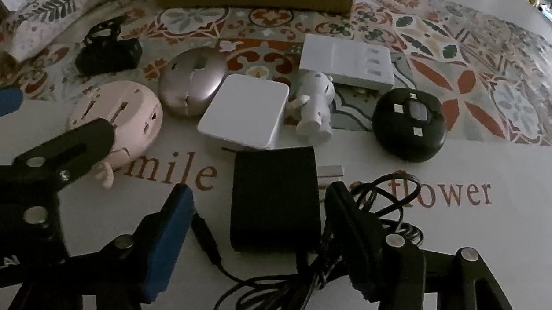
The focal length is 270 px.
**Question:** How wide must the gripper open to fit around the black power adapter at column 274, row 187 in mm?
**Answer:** 40

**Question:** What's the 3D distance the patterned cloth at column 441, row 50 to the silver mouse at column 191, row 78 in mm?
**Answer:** 256

